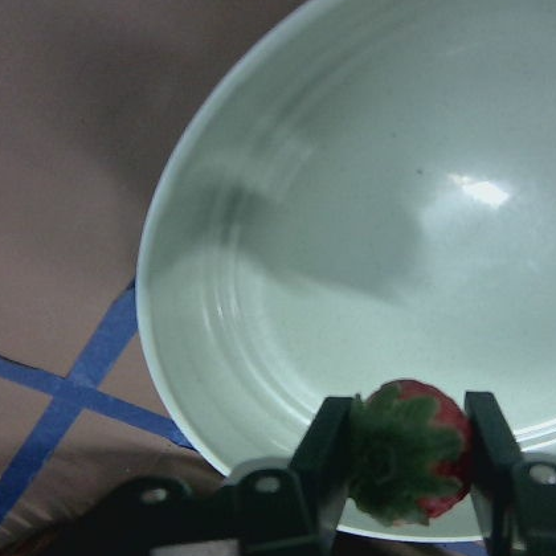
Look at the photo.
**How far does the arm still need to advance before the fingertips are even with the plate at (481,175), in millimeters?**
I'd say 13 mm.

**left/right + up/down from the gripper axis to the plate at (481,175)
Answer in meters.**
It's 0.019 m to the right and 0.062 m up in the gripper's frame.

